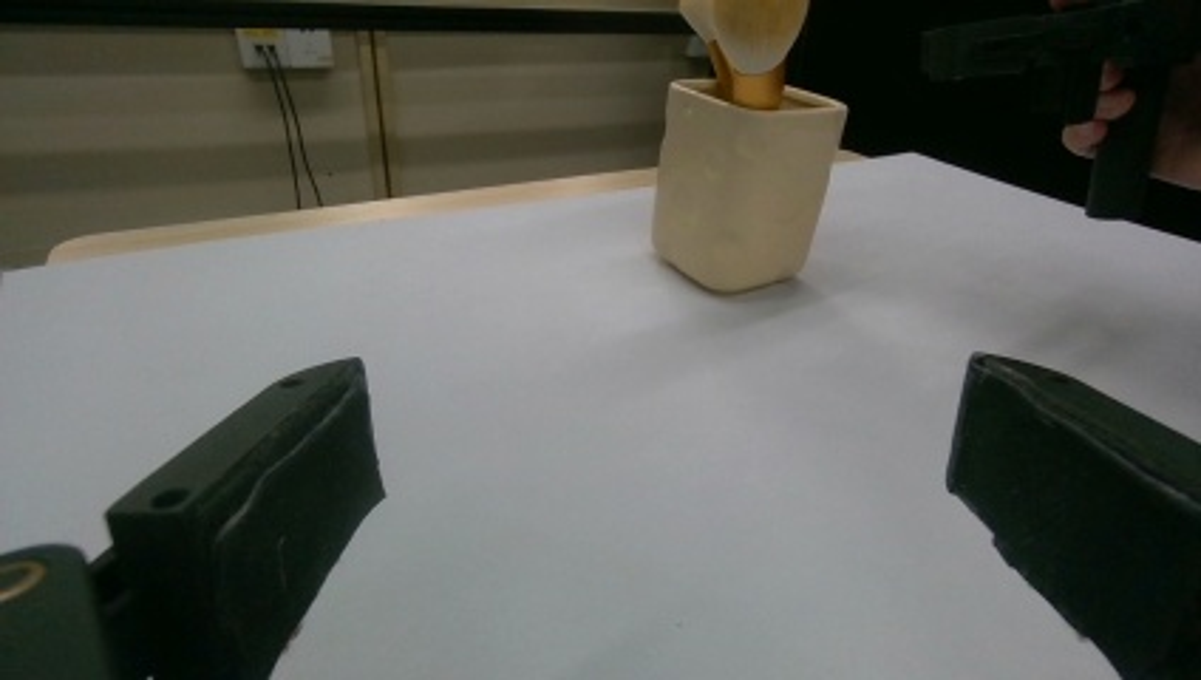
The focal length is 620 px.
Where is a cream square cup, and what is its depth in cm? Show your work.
Position in the image: (743, 160)
Edges: (733, 290), (755, 113)
Size in the image = sqrt((755 - 733)**2 + (290 - 113)**2) = 178 px
Real size ~ 10.0 cm
Distance = focal length * real size / size in the image = 620 * 10.0 / 178 = 34.8 cm
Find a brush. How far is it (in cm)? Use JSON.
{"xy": [752, 55], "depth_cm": 28.6}
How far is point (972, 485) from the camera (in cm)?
9.2
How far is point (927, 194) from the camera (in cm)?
57.5
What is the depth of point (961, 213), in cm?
53.5
